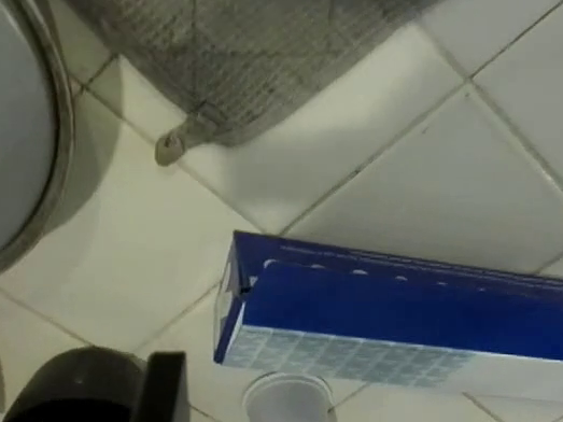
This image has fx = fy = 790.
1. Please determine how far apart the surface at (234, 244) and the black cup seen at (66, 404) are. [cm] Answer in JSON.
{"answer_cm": 10.9}
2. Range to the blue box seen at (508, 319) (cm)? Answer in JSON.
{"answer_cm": 36.3}
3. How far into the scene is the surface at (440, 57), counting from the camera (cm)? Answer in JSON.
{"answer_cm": 33.2}
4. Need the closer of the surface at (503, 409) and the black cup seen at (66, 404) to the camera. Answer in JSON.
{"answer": "black cup seen at (66, 404)"}
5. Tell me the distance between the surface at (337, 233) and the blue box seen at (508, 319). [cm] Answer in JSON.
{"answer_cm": 8.8}
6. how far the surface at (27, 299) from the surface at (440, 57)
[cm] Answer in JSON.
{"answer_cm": 22.2}
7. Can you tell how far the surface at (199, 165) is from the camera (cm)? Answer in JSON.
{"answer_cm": 34.8}
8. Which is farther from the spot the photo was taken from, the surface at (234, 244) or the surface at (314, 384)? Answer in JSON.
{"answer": "surface at (314, 384)"}
